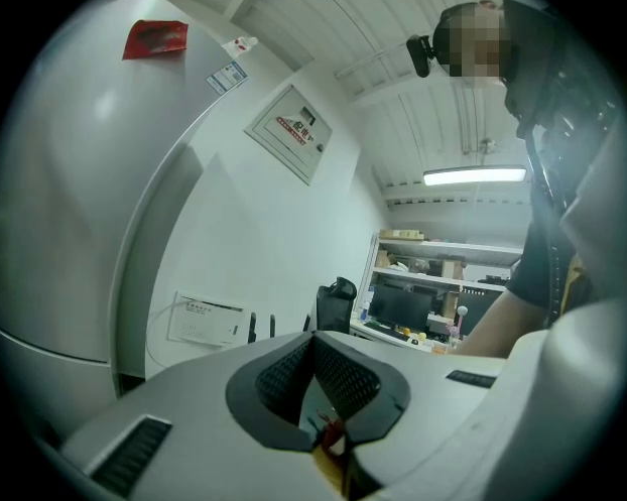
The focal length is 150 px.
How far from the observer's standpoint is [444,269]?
5.359 ft

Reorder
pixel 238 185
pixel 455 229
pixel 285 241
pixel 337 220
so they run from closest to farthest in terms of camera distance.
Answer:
pixel 238 185 < pixel 285 241 < pixel 337 220 < pixel 455 229

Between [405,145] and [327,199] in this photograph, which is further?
[405,145]

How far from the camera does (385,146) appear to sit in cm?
168.7

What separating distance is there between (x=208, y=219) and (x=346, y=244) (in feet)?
4.389

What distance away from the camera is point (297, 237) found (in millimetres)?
898

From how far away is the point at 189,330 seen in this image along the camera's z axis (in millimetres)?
498

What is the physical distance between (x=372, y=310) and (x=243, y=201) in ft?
5.248

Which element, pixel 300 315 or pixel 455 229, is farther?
pixel 455 229

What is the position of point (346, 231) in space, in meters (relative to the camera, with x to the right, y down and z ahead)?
(0.353, -0.208, 1.617)

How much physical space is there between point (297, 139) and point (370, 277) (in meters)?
1.788

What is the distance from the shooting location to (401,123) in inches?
51.01

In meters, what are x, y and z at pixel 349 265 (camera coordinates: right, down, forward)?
(0.412, 0.175, 1.721)

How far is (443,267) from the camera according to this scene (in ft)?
5.434

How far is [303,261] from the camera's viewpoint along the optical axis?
947mm

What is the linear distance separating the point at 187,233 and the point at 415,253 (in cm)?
251.9

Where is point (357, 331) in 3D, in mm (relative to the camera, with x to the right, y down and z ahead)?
(406, 750, 1283)

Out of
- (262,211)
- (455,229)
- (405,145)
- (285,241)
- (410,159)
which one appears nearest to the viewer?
(262,211)

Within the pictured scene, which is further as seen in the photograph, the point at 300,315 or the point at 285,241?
the point at 300,315

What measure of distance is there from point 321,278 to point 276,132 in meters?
0.965

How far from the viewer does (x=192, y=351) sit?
1.641ft

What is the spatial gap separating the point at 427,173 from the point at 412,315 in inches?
60.24

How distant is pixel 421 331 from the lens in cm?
116.9
